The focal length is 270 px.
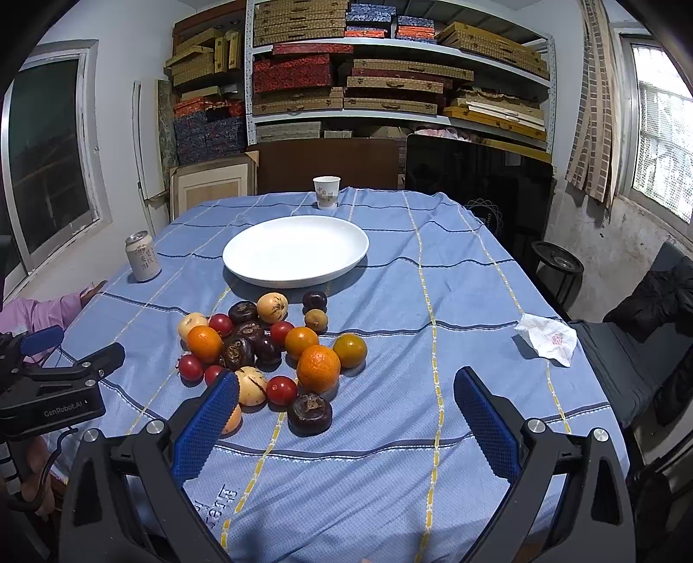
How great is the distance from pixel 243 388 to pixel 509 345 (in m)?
0.315

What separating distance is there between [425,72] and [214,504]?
1.810 meters

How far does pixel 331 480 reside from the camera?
0.178 m

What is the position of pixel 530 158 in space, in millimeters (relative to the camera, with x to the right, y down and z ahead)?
(1104, -832, 1179)

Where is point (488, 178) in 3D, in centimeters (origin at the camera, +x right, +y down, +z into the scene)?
(81.3, -67.8, 129.0)

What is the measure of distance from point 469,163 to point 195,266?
1.433 m

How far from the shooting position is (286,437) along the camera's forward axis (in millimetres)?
214

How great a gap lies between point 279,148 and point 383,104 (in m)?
0.658

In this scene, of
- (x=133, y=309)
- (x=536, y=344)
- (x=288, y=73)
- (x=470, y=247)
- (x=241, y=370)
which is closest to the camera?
(x=241, y=370)

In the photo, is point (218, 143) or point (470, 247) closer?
point (470, 247)

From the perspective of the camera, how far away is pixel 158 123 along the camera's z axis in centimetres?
113.4

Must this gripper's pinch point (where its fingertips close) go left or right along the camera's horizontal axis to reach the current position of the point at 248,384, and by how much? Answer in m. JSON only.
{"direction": "left", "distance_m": 0.096}

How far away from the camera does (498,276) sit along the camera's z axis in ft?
1.381

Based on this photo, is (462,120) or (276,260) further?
(462,120)

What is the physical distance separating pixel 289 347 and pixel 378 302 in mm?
151

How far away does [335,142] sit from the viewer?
134.2 cm

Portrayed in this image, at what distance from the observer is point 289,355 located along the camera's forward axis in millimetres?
300

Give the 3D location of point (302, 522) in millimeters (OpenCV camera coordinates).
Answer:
(-35, 172, 145)

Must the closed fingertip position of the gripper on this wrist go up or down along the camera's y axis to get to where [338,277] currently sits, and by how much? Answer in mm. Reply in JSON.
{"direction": "up", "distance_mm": 66}

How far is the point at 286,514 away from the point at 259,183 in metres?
1.626

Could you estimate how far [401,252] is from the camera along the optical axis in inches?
18.72

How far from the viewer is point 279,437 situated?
21.4 centimetres

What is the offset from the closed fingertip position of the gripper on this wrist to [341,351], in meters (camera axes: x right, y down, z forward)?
(-0.008, 0.021, 0.141)

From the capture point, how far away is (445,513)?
0.144m

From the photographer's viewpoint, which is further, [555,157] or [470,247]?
[555,157]

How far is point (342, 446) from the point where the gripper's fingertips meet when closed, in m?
0.124

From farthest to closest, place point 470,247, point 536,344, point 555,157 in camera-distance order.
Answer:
1. point 555,157
2. point 470,247
3. point 536,344
